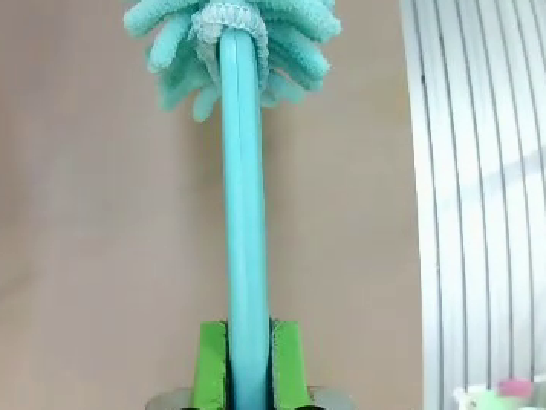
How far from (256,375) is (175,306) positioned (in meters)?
0.29

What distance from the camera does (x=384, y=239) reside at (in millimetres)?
440

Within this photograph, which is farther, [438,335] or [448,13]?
[448,13]

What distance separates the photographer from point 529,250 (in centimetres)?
60.3

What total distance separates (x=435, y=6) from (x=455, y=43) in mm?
53

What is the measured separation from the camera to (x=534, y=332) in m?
0.58

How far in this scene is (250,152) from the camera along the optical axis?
137 mm

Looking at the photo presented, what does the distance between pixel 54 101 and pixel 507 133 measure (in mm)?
502

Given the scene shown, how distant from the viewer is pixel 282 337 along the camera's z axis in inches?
5.36

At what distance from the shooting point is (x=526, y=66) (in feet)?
2.12

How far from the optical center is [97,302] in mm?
404

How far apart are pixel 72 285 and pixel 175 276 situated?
0.08m

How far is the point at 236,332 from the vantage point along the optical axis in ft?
0.43

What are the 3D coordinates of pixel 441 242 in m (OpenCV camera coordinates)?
(0.185, 0.041, 0.593)

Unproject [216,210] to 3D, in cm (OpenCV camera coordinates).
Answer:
(-4.3, 0.4, 42.7)

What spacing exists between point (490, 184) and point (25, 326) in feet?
1.67

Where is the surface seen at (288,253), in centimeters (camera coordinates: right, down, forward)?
(1.2, 3.7, 42.8)

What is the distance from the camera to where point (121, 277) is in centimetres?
41.0

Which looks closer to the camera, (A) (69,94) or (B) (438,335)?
(A) (69,94)

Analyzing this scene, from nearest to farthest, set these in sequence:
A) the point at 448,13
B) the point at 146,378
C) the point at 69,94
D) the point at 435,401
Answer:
the point at 146,378
the point at 69,94
the point at 435,401
the point at 448,13

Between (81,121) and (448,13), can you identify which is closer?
(81,121)

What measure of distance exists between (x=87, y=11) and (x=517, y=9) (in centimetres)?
54.1

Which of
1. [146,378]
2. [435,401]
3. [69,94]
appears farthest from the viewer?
[435,401]
